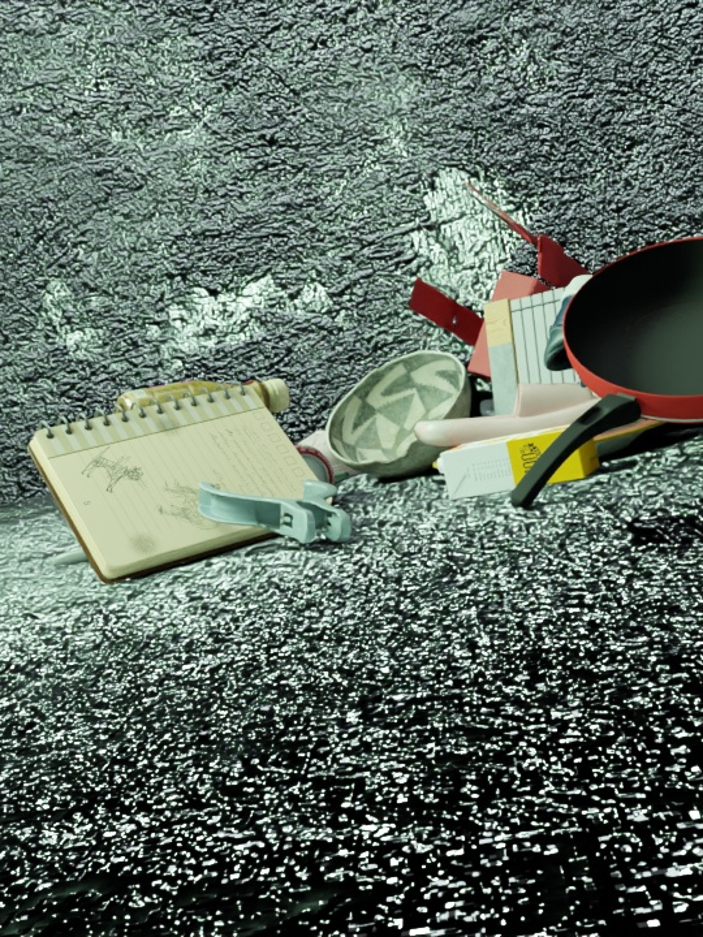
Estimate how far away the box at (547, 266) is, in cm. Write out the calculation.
Opposite edges: (474, 183), (474, 373)
Real span parallel to the image plane ≈ 23.7 cm
Span in the image = 373 - 183 = 190 px
Focal length ≈ 1190 px
Distance from the camera = focal length * real span / span in the image = 1190 * 23.7 / 190 = 148.4 cm
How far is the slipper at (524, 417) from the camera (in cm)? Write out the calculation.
Opposite edges: (413, 430), (597, 396)
Real span parallel to the image plane ≈ 18.5 cm
Span in the image = sqrt((597 - 413)^2 + (430 - 396)^2) = 187 px
Distance from the camera = focal length * real span / span in the image = 1190 * 18.5 / 187 = 117.7 cm
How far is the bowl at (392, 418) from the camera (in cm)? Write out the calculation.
Opposite edges: (330, 413), (472, 412)
Real span parallel to the image plane ≈ 16.0 cm
Span in the image = sqrt((472 - 330)^2 + (413 - 412)^2) = 142 px
Distance from the camera = focal length * real span / span in the image = 1190 * 16.0 / 142 = 134.1 cm
